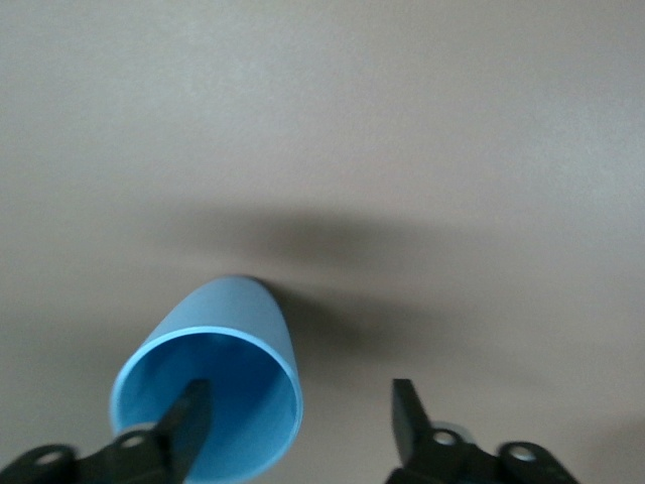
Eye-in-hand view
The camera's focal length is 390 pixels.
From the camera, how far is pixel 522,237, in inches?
It's about 10.6 inches away.
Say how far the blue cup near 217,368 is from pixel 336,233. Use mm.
My estimate is 112 millimetres.
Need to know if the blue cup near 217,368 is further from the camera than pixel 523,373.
no
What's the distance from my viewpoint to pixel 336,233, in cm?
Close to 25.3 centimetres.
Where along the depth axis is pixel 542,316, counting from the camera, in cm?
I'd estimate 28.6 centimetres.
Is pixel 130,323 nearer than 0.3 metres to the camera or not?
yes
